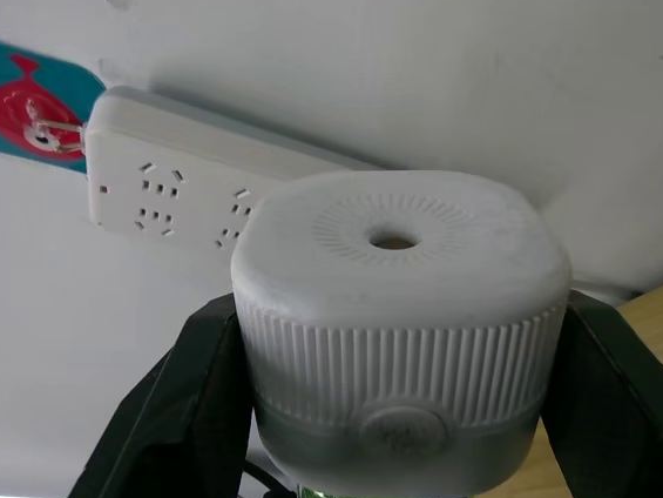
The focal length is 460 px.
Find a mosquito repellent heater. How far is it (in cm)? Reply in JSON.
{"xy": [401, 296], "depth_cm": 6.4}
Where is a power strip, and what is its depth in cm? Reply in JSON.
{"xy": [180, 173], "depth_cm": 21.6}
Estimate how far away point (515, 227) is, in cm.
8.0
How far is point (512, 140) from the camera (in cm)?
23.0
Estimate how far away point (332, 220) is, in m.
0.086
